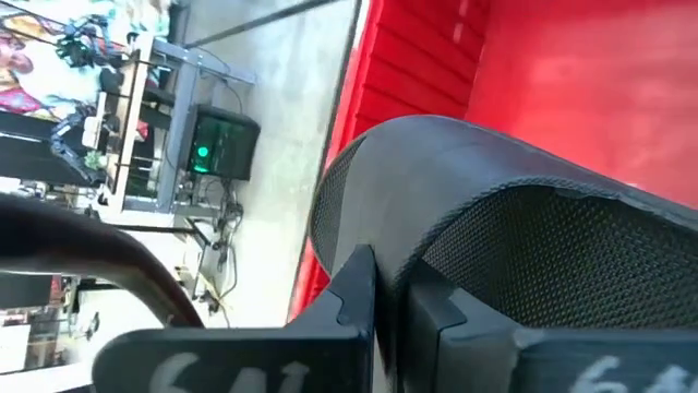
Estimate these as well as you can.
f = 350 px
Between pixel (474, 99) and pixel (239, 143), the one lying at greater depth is pixel (239, 143).
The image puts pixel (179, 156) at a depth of 8.6 ft.
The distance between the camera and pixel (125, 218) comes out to 9.7 ft.
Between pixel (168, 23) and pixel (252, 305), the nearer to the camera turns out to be pixel (252, 305).
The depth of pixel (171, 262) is 11.2 ft.
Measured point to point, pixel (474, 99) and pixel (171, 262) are 11.8 ft apart.
